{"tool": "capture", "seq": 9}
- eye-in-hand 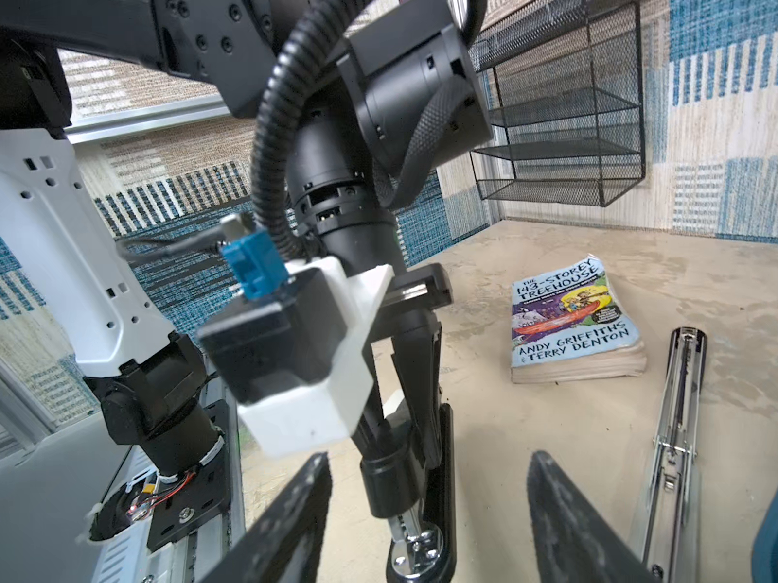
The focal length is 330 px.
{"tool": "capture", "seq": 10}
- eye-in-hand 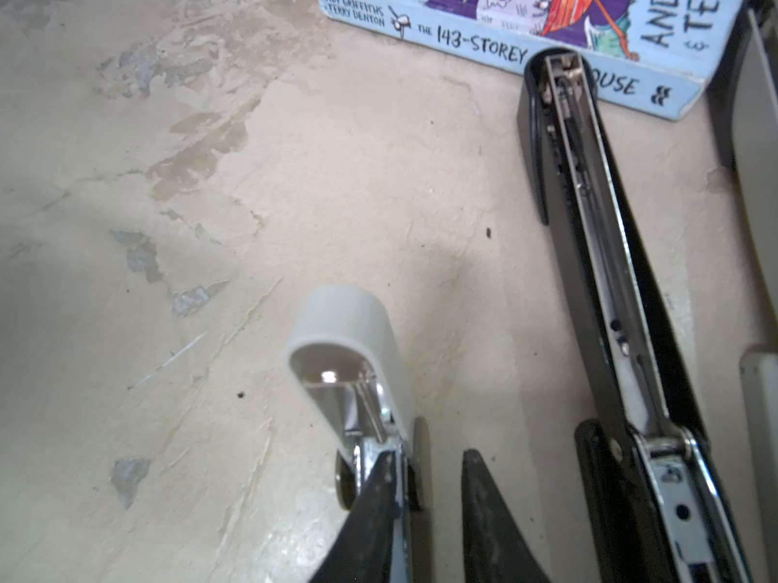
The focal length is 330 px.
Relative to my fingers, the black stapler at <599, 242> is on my right.
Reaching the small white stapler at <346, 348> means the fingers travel 1 inch left, 2 inches up and 0 inches back.
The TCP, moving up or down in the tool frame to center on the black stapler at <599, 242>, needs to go 2 inches up.
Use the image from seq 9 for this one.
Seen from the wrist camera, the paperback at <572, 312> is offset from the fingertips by 7 inches right.
